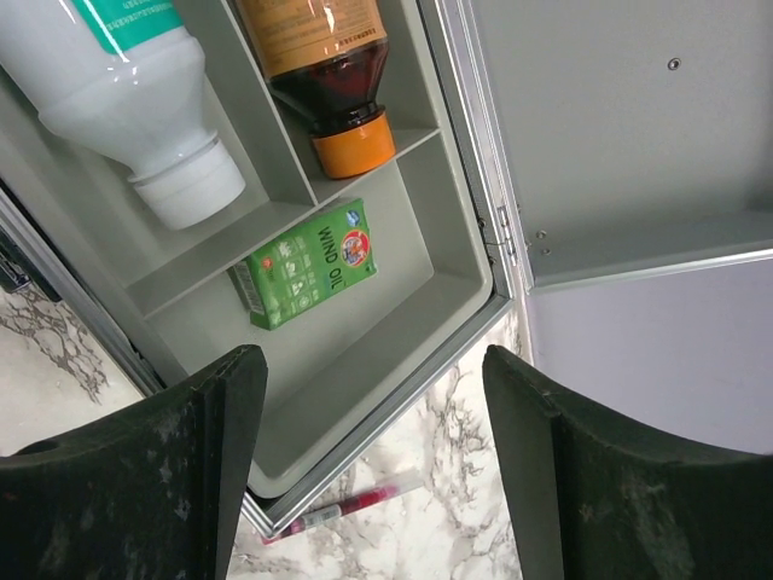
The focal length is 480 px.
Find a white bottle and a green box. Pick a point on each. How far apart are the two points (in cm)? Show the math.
White bottle: at (133, 97), depth: about 11.4 cm
Green box: at (308, 266), depth: about 18.1 cm
Difference in the image plane: about 4.9 cm
Depth difference = 18.1 - 11.4 = 6.7 cm
Total distance = sqrt(difference in the image plane^2 + depth difference^2) = sqrt(4.9^2 + 6.7^2) = 8.3 cm
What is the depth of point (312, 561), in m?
0.350
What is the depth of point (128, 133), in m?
0.120
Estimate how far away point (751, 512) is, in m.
0.042
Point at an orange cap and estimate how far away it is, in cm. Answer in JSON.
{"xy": [356, 146], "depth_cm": 16.8}
